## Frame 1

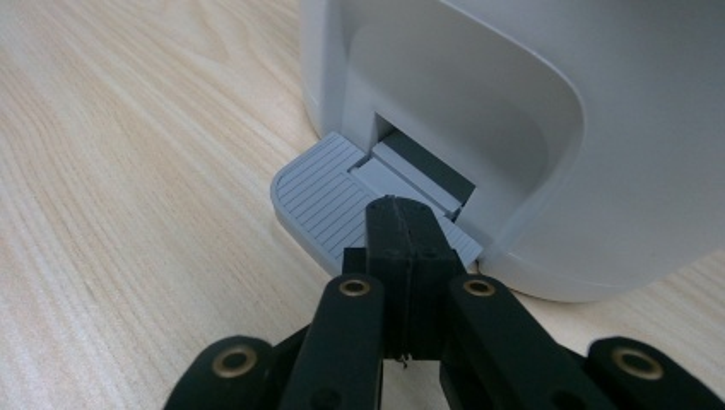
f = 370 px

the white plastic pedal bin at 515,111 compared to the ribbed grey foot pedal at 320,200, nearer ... white plastic pedal bin
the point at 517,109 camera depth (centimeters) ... 7.6
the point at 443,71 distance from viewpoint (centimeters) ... 8.4
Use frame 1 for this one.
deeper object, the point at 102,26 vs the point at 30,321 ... point at 102,26
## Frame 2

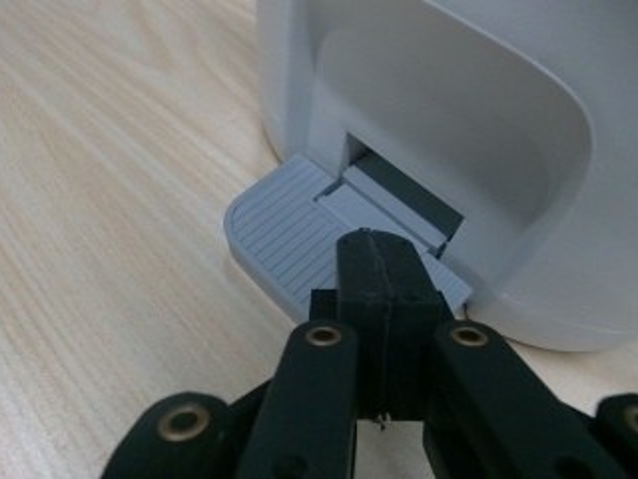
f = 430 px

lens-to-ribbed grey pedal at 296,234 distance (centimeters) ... 12.2
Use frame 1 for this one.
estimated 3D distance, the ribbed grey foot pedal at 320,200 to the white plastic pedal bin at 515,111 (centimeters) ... 6.6
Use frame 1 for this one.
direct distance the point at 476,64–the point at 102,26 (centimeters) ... 20.0
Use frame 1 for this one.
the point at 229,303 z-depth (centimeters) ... 11.1
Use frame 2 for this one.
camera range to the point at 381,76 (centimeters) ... 9.3
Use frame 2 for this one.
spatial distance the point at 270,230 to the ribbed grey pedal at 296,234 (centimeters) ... 0.7
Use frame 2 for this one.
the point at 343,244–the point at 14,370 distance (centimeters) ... 8.4
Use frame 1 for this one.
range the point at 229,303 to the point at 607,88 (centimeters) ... 10.6
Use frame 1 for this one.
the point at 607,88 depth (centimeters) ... 6.0
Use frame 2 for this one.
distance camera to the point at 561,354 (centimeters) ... 12.4
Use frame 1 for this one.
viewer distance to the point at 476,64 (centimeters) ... 7.5
